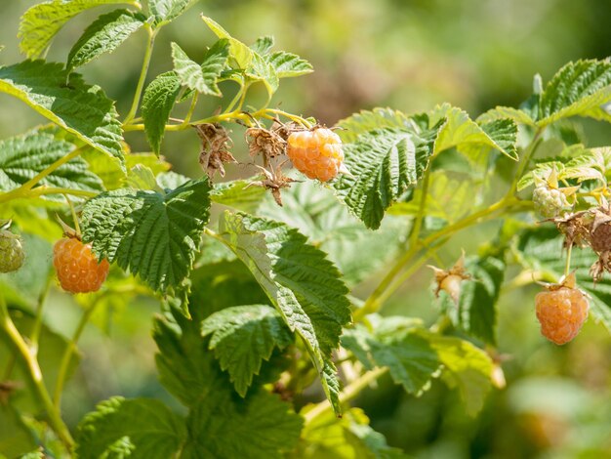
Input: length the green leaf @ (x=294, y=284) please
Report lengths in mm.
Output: It comes to about 67 mm.
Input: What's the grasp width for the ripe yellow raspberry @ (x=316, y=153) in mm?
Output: It's about 18 mm across.
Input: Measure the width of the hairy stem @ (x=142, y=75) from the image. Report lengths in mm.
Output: Close to 2 mm.
